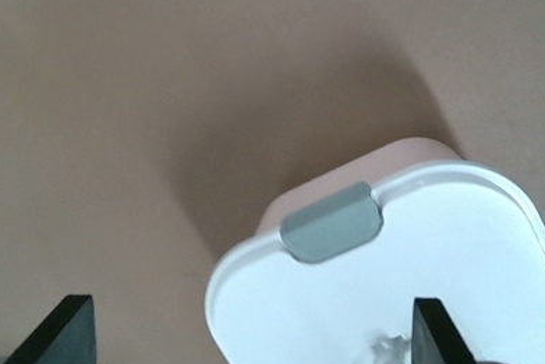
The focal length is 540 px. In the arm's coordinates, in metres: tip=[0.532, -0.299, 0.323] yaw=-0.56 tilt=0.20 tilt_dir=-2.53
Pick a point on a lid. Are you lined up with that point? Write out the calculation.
Lid: pixel (312, 325)
Going straight down, the gripper lands at: (303, 92)
Gap right in the image ≈ 0.011 m
Gap up in the image ≈ -0.129 m
Image right, in the arm's axes = (cos(yaw), sin(yaw)) = (cos(-0.56), sin(-0.56)) = (0.847, -0.531)
Image up, in the arm's axes = (-sin(yaw), cos(yaw)) = (0.531, 0.847)
Move = gap right × image right + gap up × image up = 0.011 × (0.847, -0.531) + (-0.129) × (0.531, 0.847) = (-0.059, -0.115) m
Target = tip + move = (0.532, -0.299) + (-0.059, -0.115) = (0.473, -0.414) m
Length of the move = √((-0.059)² + (-0.115)²) = 0.129 m
Lined up (within 0.02 m)? 0.129 ≥ 0.02, so no
